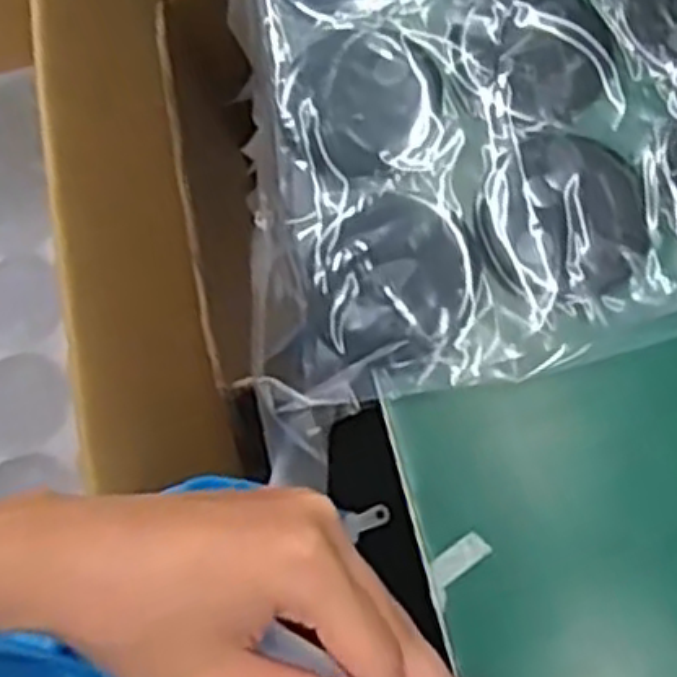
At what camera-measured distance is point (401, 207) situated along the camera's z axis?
0.419 metres

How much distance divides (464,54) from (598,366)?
6.25 inches

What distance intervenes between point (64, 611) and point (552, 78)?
0.289 metres

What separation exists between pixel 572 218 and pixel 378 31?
0.131 m

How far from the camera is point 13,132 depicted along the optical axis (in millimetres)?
895

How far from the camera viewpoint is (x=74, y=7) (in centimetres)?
73.3

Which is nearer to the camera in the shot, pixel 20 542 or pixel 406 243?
pixel 20 542

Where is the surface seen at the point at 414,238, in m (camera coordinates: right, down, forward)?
(0.034, -0.044, 0.411)

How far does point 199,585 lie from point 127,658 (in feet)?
0.118

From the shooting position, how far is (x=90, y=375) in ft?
2.685

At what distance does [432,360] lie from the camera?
40.2cm

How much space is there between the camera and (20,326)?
85.0 centimetres

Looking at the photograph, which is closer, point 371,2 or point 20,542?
point 20,542

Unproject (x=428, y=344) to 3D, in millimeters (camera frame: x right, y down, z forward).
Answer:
(39, 1, 402)

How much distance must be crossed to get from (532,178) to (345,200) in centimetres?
8.5

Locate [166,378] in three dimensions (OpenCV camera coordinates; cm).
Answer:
(-13.1, 2.7, 79.9)

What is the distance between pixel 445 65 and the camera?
43.1cm

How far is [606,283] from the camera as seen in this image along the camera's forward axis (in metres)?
0.397

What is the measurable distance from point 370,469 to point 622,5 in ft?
0.987

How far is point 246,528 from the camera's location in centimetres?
35.5
